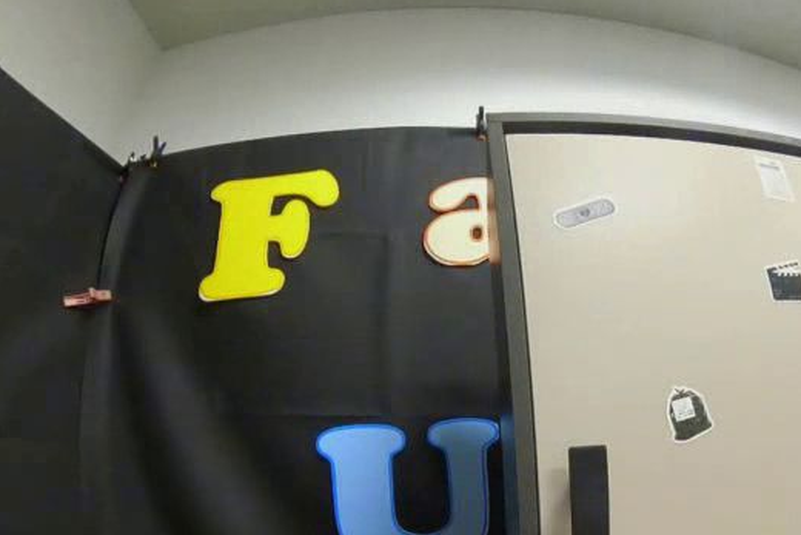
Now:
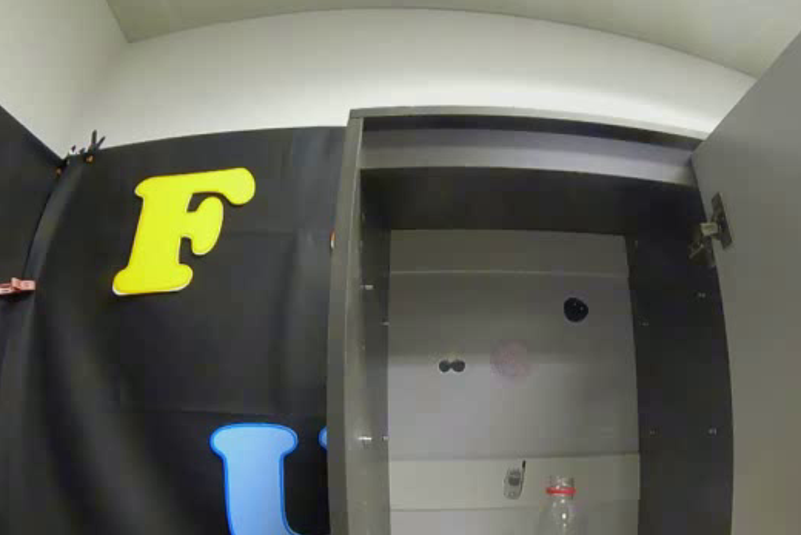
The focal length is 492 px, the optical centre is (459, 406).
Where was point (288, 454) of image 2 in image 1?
[397, 453]
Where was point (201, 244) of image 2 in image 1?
[290, 247]
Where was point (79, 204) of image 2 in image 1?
[149, 210]
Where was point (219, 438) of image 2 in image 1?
[325, 441]
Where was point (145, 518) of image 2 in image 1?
[249, 526]
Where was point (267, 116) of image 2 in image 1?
[336, 118]
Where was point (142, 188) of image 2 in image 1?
[219, 193]
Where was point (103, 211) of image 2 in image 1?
[179, 217]
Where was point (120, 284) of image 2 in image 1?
[207, 290]
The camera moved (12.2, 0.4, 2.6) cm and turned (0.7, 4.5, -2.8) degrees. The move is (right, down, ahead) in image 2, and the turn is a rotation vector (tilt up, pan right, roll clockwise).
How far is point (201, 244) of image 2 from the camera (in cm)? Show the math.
Match in image 1: (290, 247)
Lens distortion: too large to triangulate
Estimated depth ≈ 82.3 cm
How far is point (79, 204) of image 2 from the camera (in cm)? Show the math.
Match in image 1: (149, 210)
Lens distortion: too large to triangulate
Estimated depth ≈ 76.5 cm
